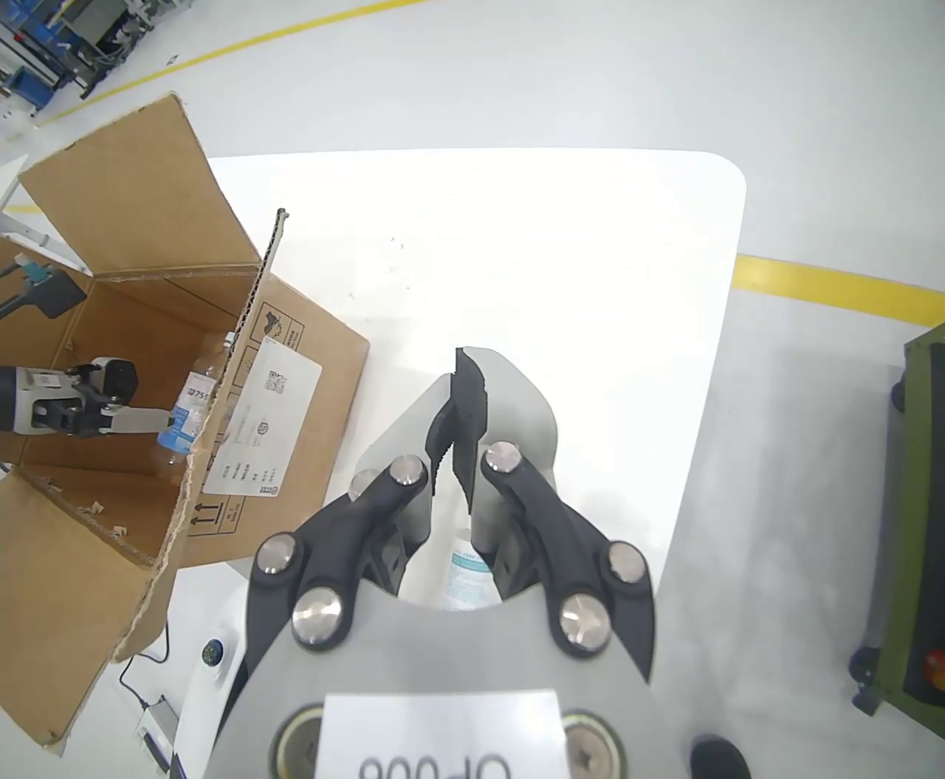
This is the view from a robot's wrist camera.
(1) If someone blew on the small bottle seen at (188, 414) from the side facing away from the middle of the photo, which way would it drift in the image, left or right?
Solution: right
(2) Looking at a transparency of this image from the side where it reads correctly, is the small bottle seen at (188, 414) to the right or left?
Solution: left
